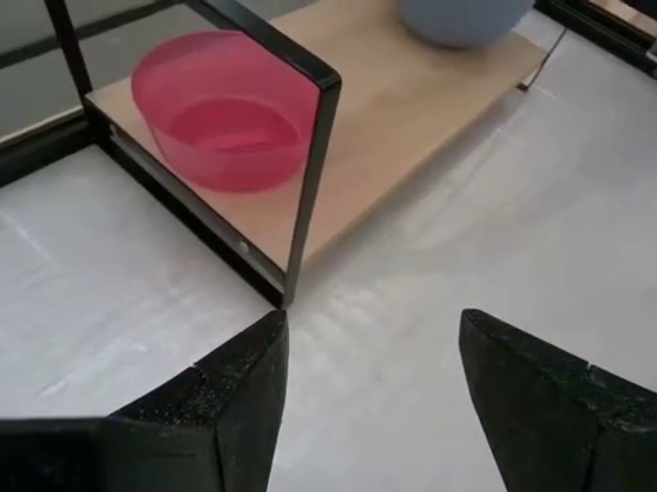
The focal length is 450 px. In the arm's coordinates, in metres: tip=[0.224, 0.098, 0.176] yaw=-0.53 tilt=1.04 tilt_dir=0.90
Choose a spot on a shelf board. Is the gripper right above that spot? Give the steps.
Shelf board: at (421, 89)
Going straight down, the gripper lands at: (284, 483)
Error right in the image ≈ 0.089 m
Error up in the image ≈ 0.303 m
Image right, in the arm's axes = (cos(yaw), sin(yaw)) = (cos(-0.53), sin(-0.53)) = (0.863, -0.506)
Image up, in the arm's axes = (-sin(yaw), cos(yaw)) = (0.506, 0.863)
Move = error right · image right + error up · image up = 0.089 · (0.863, -0.506) + 0.303 · (0.506, 0.863) = (0.230, 0.216) m
Target = tip + move = (0.224, 0.098) + (0.230, 0.216) = (0.454, 0.314) m
Length of the move = √(0.230² + 0.216²) = 0.316 m
Lined up (within 0.02 m)? 0.316 ≥ 0.02, so no
